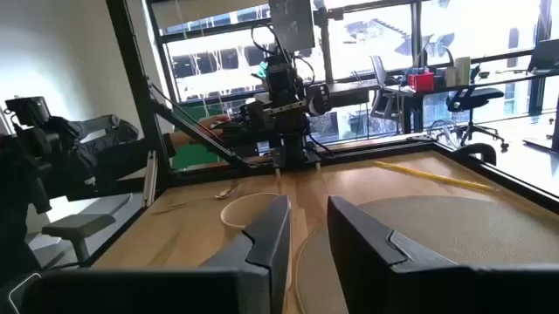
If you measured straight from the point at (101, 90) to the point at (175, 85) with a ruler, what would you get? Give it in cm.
approximately 78.5 cm
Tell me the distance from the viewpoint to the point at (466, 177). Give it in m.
approximately 0.565 m
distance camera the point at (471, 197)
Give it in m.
approximately 0.493 m
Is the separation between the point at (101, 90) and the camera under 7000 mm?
yes
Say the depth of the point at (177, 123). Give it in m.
approximately 0.714 m
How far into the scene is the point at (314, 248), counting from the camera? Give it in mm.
approximately 421 mm
